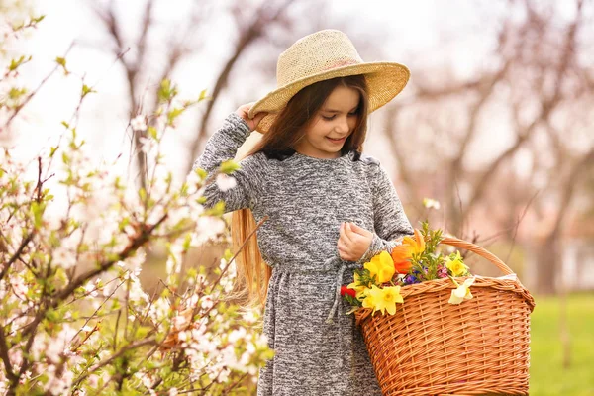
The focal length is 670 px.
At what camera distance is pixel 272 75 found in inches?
343

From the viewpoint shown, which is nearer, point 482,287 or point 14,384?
point 14,384

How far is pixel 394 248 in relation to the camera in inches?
83.4

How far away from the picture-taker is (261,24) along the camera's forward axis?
8.03m

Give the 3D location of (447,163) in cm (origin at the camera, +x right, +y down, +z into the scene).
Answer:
(259, -59, 1148)

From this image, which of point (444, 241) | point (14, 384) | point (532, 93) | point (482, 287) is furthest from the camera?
point (532, 93)

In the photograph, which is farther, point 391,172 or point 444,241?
point 391,172

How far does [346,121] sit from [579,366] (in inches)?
274

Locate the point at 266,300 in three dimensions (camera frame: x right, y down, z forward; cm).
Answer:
(-11, 38, 248)

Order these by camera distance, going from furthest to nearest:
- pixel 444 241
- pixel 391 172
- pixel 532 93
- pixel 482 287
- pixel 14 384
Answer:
pixel 391 172
pixel 532 93
pixel 444 241
pixel 482 287
pixel 14 384

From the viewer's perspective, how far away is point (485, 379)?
196 cm

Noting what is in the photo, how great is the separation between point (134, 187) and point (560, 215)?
9.70 m

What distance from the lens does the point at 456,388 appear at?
6.33 ft

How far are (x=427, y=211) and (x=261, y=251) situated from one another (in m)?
1.30

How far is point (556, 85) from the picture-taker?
27.6 ft

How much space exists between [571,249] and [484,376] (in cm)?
2420

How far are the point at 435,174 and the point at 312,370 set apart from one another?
10.0m

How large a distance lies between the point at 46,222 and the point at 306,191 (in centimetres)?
116

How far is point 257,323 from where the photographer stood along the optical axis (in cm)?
289

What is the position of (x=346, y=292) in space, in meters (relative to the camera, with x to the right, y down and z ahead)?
(0.16, 0.30, 2.15)

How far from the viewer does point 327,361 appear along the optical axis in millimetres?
2295

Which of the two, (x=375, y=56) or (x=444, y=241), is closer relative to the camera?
(x=444, y=241)

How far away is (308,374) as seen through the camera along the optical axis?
2.29 metres
